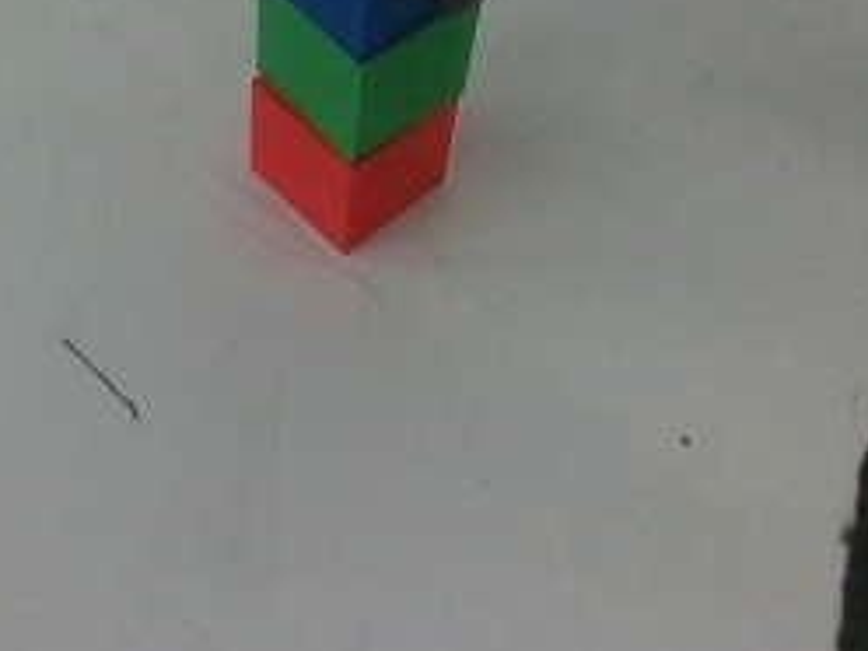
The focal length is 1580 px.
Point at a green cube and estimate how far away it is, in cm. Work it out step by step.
Position in the image: (369, 99)
Edge pixels: (259, 68), (464, 89)
Size in the image = √((464 - 259)² + (89 - 68)²) = 206 px
Physical size ≈ 6.7 cm
Distance = focal length · physical size / size in the image = 1580 · 6.7 / 206 = 51.4 cm
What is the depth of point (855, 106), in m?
0.598
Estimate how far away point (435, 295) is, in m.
0.538
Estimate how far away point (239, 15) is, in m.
0.606
